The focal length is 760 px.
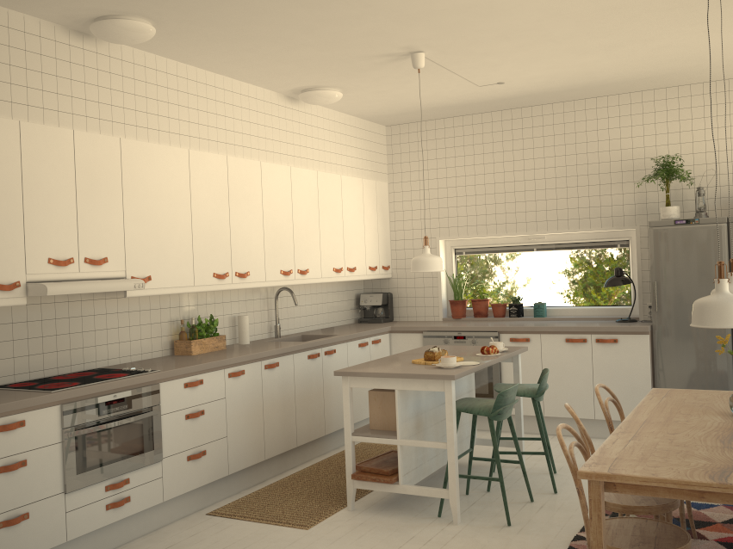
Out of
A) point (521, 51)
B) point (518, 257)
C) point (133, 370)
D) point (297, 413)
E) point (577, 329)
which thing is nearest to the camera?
point (133, 370)

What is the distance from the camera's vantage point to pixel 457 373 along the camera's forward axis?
14.2 feet

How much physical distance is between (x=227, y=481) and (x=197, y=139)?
2.30m

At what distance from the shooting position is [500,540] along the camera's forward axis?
13.4ft

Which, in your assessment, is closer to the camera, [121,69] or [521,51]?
[121,69]

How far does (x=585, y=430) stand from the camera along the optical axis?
10.9 feet

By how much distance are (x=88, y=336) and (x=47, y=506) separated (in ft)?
4.00

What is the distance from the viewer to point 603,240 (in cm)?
686

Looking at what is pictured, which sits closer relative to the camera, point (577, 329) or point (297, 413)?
point (297, 413)

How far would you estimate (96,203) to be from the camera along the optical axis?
4389mm

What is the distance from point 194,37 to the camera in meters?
4.53

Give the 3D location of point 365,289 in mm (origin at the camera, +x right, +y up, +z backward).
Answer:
(-9, -154, -7850)

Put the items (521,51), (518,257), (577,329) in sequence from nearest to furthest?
(521,51) → (577,329) → (518,257)

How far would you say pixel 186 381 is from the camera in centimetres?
468

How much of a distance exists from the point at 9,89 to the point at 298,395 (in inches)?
115

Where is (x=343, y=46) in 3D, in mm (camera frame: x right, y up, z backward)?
(-148, 1450, -4848)

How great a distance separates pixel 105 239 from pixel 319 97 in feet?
7.28

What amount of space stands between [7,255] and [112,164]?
894mm

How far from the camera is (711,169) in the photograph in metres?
6.27

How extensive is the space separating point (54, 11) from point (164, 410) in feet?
7.49

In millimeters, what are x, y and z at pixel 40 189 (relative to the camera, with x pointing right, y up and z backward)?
(-1732, 450, -4057)

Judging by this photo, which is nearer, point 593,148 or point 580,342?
point 580,342

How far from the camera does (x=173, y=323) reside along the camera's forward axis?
5.39 m
